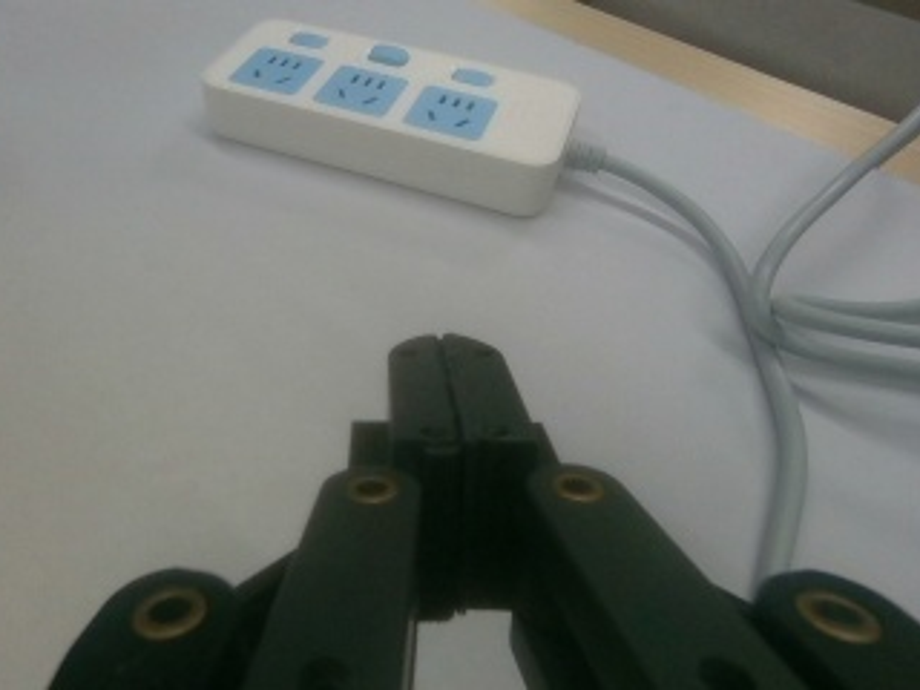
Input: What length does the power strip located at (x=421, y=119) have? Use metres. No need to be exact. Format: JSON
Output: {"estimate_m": 0.16}
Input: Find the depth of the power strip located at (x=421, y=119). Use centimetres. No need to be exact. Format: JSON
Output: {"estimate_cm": 27}
